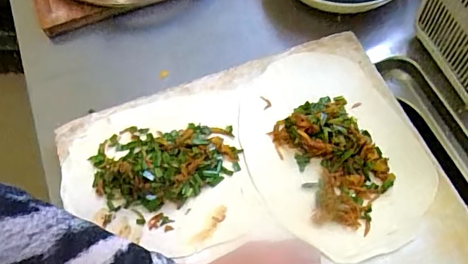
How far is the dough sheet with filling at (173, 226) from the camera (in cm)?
46.0
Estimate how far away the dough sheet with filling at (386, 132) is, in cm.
46.6
